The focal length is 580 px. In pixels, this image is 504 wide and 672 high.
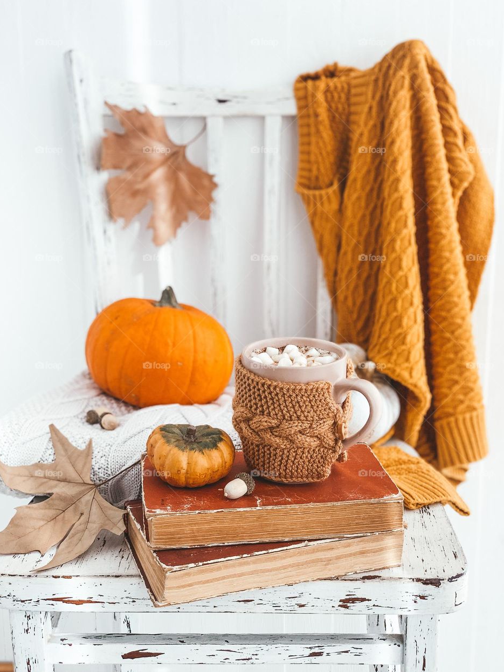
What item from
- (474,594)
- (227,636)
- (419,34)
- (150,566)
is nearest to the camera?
(150,566)

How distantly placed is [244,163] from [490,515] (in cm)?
84

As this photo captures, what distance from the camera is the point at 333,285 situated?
3.41 ft

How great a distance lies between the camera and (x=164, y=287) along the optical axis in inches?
44.2

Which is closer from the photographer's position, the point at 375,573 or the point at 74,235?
the point at 375,573

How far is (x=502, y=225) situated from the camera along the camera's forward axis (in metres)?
1.05

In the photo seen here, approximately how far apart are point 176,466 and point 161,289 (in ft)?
2.14

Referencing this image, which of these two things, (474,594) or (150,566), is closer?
(150,566)

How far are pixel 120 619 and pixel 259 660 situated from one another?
1.53ft

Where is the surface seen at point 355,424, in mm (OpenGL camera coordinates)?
(127, -108, -708)

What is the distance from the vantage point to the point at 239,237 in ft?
3.57

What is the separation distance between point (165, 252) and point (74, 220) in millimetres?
191

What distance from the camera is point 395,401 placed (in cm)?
88

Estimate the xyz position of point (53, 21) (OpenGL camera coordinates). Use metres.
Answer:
(-0.35, 0.56, -1.03)

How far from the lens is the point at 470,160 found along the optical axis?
0.94m

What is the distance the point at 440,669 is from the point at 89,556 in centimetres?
97

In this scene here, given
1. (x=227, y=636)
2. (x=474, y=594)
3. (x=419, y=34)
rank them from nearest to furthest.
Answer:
1. (x=227, y=636)
2. (x=419, y=34)
3. (x=474, y=594)

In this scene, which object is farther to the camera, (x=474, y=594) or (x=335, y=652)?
(x=474, y=594)

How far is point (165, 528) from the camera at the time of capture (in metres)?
0.47

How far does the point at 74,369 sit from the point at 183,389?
1.39ft

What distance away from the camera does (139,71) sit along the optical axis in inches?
40.7

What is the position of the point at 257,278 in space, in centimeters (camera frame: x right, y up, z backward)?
(1, 11, -111)

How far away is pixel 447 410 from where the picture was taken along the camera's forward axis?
937mm
